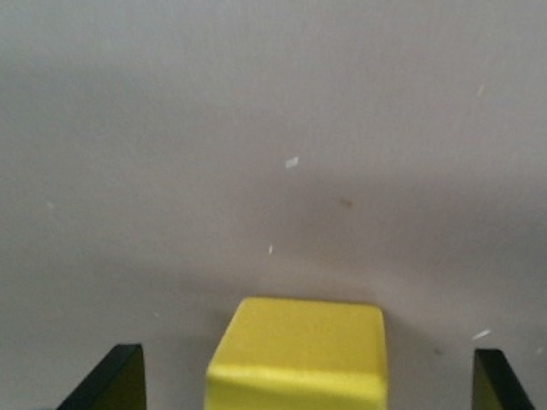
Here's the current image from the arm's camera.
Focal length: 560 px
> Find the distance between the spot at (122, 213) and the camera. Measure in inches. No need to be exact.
approx. 8 inches
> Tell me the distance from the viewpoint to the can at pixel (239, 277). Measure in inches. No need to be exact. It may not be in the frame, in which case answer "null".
null
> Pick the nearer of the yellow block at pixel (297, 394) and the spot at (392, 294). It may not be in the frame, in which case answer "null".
the yellow block at pixel (297, 394)
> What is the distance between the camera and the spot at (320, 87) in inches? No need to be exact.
approx. 7 inches
